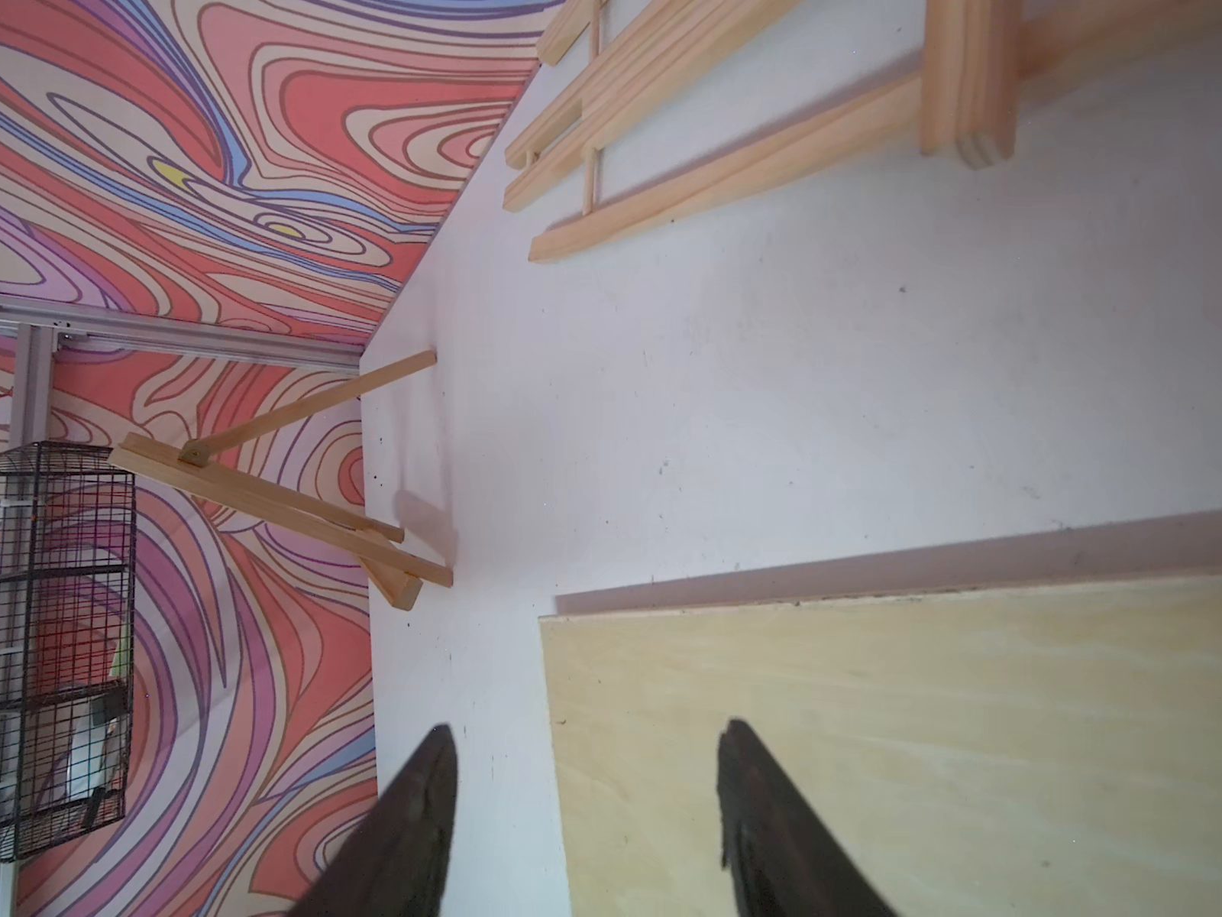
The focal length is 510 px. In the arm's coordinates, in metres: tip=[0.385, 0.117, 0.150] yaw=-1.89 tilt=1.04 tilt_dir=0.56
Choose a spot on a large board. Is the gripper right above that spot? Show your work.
Large board: pixel (1052, 750)
Going straight down, the gripper lands at: (907, 646)
Gap right in the image ~ 0.036 m
Gap up in the image ~ -0.021 m
Image right, in the arm's axes = (cos(yaw), sin(yaw)) = (cos(-1.89), sin(-1.89)) = (-0.314, -0.949)
Image up, in the arm's axes = (-sin(yaw), cos(yaw)) = (0.949, -0.314)
Move = gap right * image right + gap up * image up = 0.036 * (-0.314, -0.949) + (-0.021) * (0.949, -0.314) = (-0.031, -0.028) m
Goal = tip + move = (0.385, 0.117) + (-0.031, -0.028) = (0.354, 0.089) m
Length of the move = sqrt((-0.031)**2 + (-0.028)**2) = 0.042 m
Lined up (within 0.02 m)? 0.042 >= 0.02, so no
